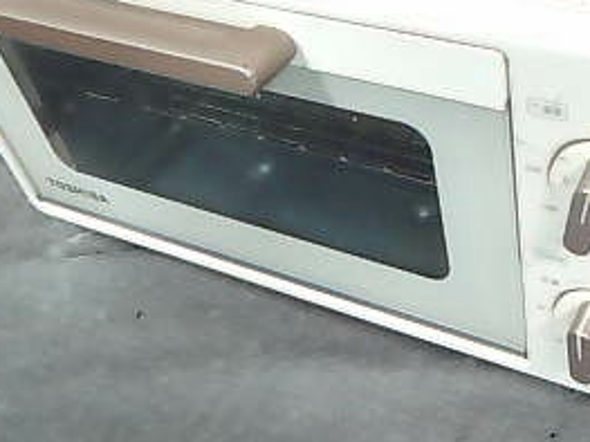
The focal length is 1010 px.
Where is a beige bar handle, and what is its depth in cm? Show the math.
Location: (178, 45)
Opposite edges: (126, 66), (138, 7)
Size in pixels = √((138 − 126)² + (66 − 7)²) = 60 px
Physical size ≈ 2.3 cm
Distance = focal length × physical size ÷ size in pixels = 1010 × 2.3 ÷ 60 = 38.7 cm
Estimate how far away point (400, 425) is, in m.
0.471
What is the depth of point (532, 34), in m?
0.307
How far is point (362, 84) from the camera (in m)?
0.359
